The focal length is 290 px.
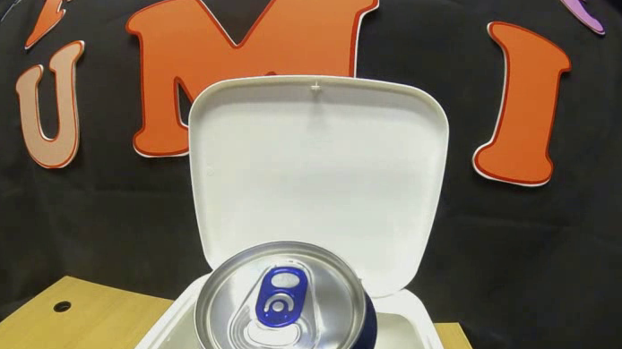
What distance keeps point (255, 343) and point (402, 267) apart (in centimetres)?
15.6

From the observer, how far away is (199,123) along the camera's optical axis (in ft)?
0.647

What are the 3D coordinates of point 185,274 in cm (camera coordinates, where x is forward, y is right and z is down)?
(46.7, -23.7, 20.2)

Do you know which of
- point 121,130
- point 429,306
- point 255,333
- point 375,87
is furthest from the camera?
point 429,306

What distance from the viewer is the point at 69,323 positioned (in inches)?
14.26

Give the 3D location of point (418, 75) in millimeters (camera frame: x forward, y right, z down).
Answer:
(320, 130, -146)

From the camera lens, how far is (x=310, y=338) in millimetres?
80

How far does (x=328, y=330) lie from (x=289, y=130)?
0.148 meters

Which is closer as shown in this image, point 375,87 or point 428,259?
point 375,87

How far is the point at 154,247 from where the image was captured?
0.451 metres

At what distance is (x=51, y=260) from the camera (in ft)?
1.676

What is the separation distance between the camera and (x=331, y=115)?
0.189 metres

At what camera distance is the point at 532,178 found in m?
0.342

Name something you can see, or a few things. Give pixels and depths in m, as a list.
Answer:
- pop can (284, 319): 0.085 m

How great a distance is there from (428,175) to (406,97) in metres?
0.063

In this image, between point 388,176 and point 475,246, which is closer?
point 388,176

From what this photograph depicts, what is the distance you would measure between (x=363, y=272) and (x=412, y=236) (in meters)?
0.051

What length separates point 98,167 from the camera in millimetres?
400
